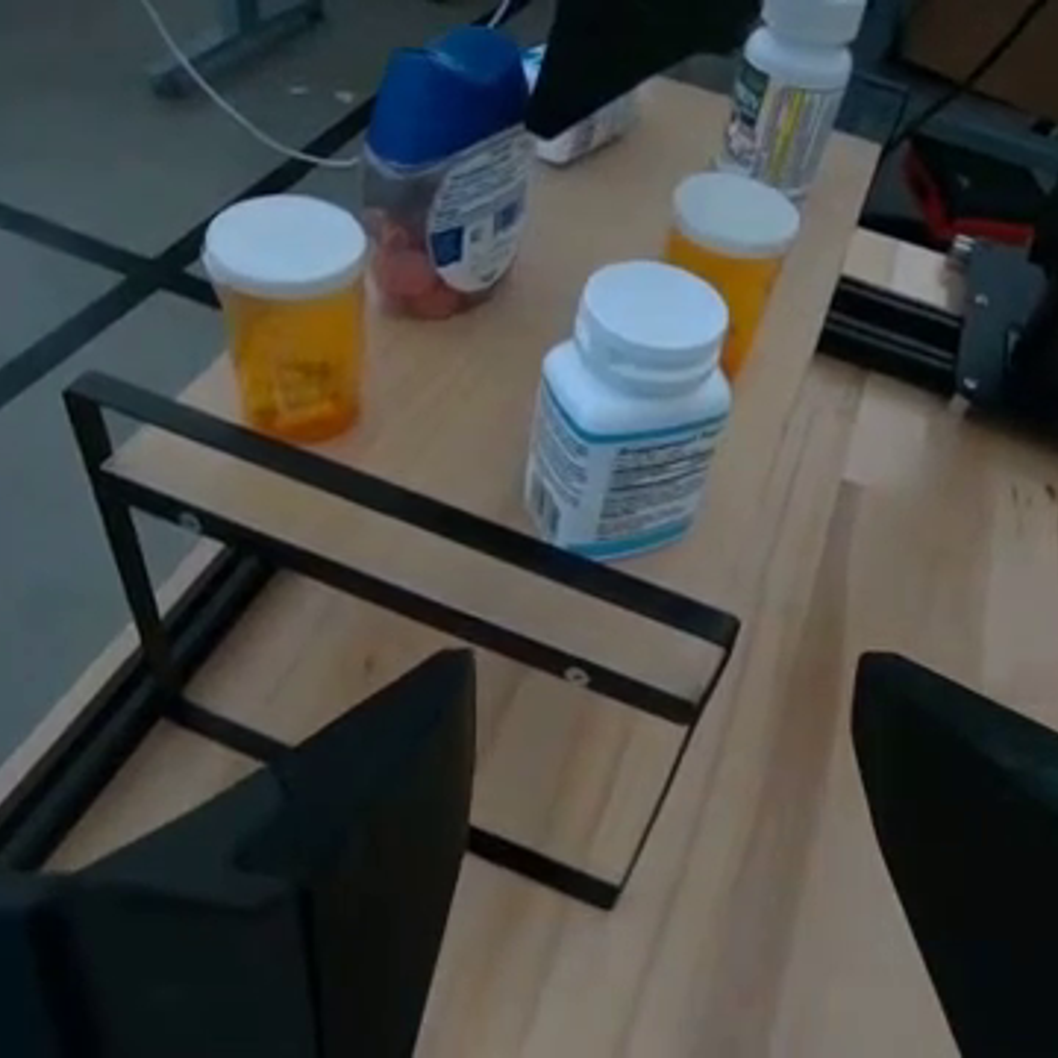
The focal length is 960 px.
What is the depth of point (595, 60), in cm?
30.3
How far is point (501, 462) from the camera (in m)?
0.320
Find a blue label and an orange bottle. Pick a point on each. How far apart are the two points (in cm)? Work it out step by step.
Blue label: pixel (633, 492), depth ≈ 27.4 cm
Orange bottle: pixel (286, 312), depth ≈ 27.2 cm
Difference across the image ≈ 11.2 cm
Depth difference = 27.4 - 27.2 = 0.2 cm
Total distance = √(difference across the image² + depth difference²) = √(11.2² + 0.2²) = 11.2 cm
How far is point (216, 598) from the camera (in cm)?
42.3
